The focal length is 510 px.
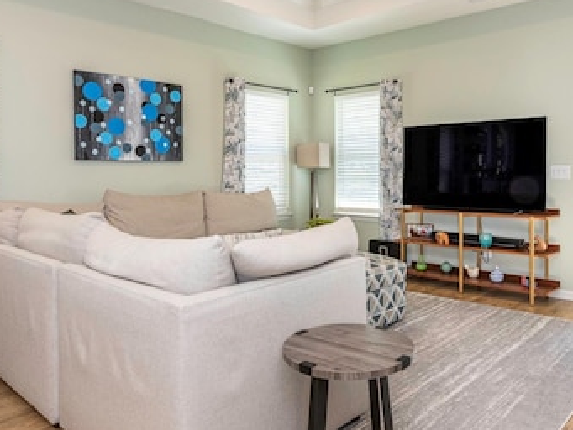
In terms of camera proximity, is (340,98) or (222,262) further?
(340,98)

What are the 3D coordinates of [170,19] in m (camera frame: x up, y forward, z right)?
(1.97, 4.94, -1.18)

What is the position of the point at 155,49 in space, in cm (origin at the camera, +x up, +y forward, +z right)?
(163, 483, -130)

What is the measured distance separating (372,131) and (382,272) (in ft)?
9.27

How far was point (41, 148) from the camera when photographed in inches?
160

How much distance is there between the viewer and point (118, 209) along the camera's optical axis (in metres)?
4.05

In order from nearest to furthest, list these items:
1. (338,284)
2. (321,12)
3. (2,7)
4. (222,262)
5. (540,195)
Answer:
(222,262) → (338,284) → (2,7) → (540,195) → (321,12)

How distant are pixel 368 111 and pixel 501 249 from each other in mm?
2303

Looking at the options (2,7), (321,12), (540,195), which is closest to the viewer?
(2,7)

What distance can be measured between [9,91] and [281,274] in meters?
3.11

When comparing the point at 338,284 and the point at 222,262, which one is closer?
the point at 222,262

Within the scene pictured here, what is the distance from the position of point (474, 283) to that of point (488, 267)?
238mm

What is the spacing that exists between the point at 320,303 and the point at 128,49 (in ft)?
11.6

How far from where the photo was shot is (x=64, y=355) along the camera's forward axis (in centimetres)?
218

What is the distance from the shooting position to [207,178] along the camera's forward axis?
17.7ft

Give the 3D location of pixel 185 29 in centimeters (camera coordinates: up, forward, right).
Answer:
(192, 508, -105)

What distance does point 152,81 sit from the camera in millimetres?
4759

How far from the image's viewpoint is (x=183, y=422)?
1.62 metres

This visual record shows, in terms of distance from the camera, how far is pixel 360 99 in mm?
6223

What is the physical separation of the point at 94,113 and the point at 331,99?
10.4 feet

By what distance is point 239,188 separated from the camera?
5576 millimetres

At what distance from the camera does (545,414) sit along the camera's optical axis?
8.57ft

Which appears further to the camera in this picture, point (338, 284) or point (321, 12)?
point (321, 12)
